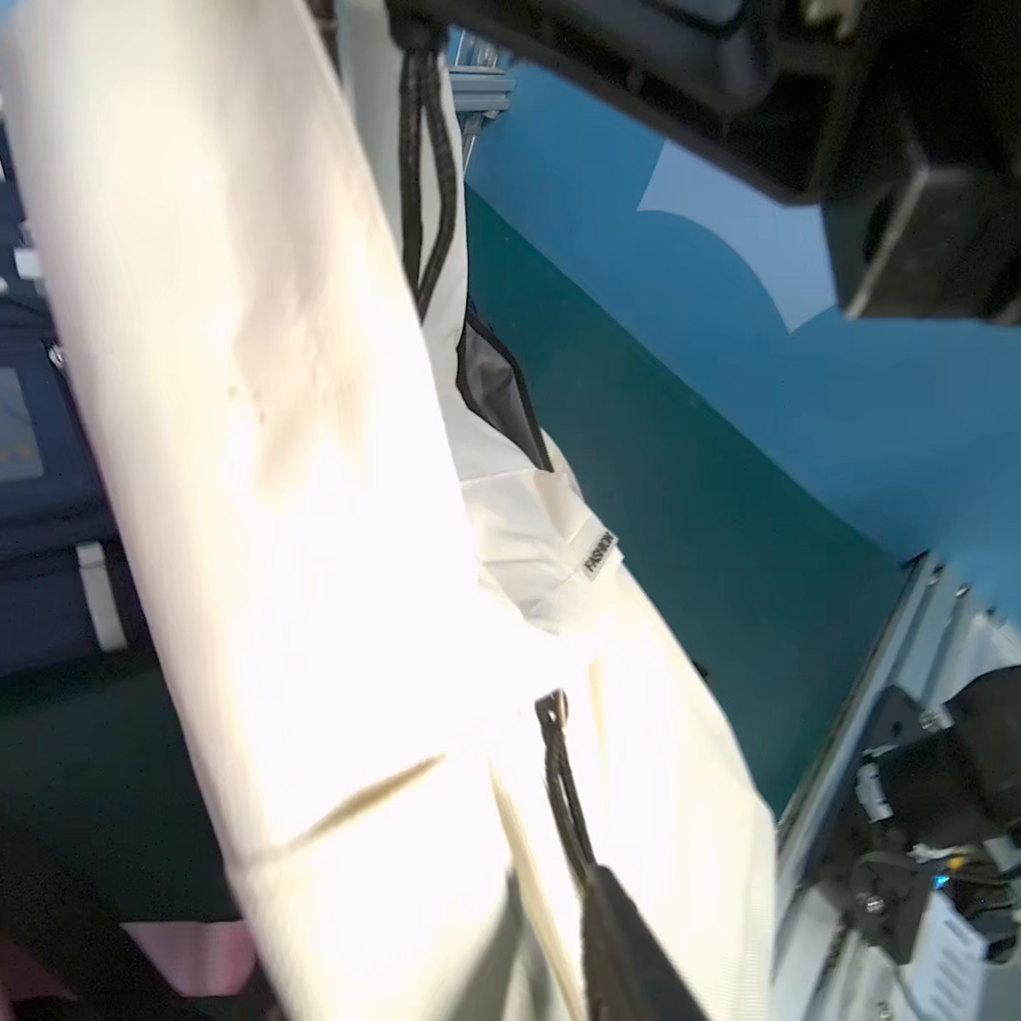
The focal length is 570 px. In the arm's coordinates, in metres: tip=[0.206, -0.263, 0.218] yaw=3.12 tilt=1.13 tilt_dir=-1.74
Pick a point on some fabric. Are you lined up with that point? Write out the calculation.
Fabric: pixel (169, 143)
Going straight down, the gripper lands at: (326, 936)
Gap right in the picture ~ -0.056 m
Gap up in the picture ~ 0.059 m
Picture right, in the arm's axes = (cos(yaw), sin(yaw)) = (cos(3.12), sin(3.12)) = (-1.000, 0.022)
Picture up, in the arm's axes = (-sin(yaw), cos(yaw)) = (-0.022, -1.000)
Move = gap right * picture right + gap up * picture up = -0.056 * (-1.000, 0.022) + 0.059 * (-0.022, -1.000) = (0.055, -0.060) m
Target = tip + move = (0.206, -0.263) + (0.055, -0.060) = (0.261, -0.323) m
Distance to move = sqrt(0.055**2 + (-0.060)**2) = 0.081 m
Lined up (within 0.02 m)? 0.081 >= 0.02, so no
